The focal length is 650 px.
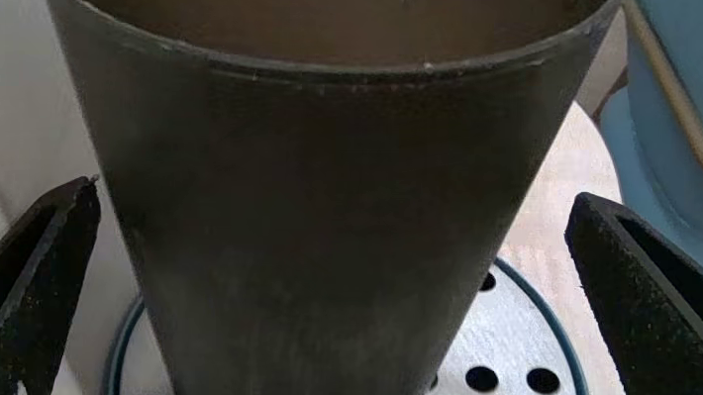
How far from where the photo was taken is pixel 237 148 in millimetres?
86

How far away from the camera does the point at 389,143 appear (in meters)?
0.084

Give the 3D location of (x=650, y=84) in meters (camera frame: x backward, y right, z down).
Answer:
(-0.779, 0.331, -0.126)

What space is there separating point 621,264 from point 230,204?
0.222 ft

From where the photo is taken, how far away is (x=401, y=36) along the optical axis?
0.484 ft

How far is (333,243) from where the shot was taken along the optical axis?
0.098 metres

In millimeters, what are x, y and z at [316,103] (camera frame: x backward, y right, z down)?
(-78, -4, -11)

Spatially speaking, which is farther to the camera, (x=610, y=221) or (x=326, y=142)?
(x=610, y=221)

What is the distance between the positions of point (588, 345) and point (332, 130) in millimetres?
198

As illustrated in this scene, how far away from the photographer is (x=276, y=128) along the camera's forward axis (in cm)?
8.2

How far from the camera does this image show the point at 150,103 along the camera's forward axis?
8.5cm

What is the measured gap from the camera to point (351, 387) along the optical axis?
135 mm

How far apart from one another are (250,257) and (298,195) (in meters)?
0.018

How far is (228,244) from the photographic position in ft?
0.332

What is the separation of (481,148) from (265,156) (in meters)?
0.030

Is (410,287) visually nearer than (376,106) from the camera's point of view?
No

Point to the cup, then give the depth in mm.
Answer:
(322, 191), 90 mm
